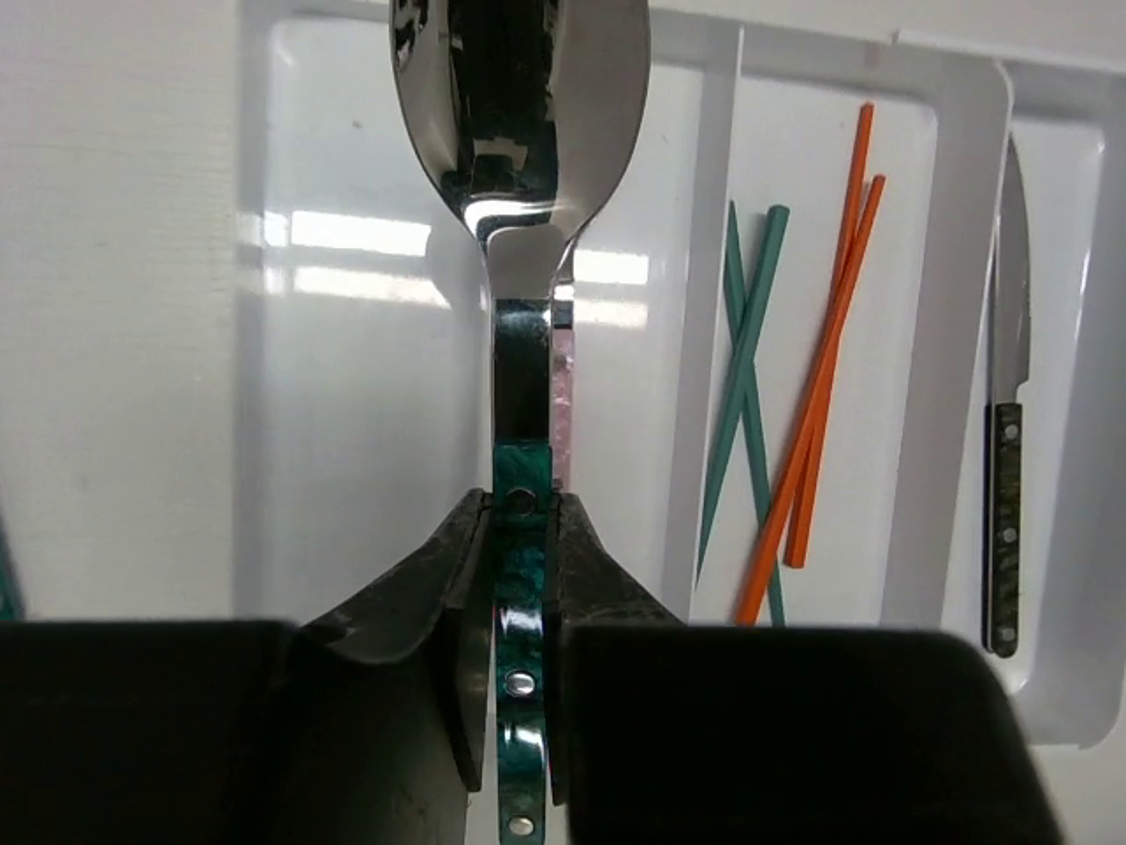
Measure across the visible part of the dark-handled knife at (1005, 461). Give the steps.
Real span ≈ 21.8 cm
Edge pixels: (999, 655), (1016, 152)
Apparent span = √((1016 - 999)² + (655 - 152)²) = 503 px
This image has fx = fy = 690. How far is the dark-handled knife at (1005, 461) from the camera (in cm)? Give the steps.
Distance from the camera = focal length · real span / apparent span = 690 · 21.8 / 503 = 29.9 cm
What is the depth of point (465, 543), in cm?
11.0
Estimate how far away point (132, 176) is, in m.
0.234
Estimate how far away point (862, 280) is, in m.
0.280
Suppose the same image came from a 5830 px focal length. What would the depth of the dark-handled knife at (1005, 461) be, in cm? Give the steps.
Distance from the camera = focal length · real span / apparent span = 5830 · 21.8 / 503 = 252.7 cm
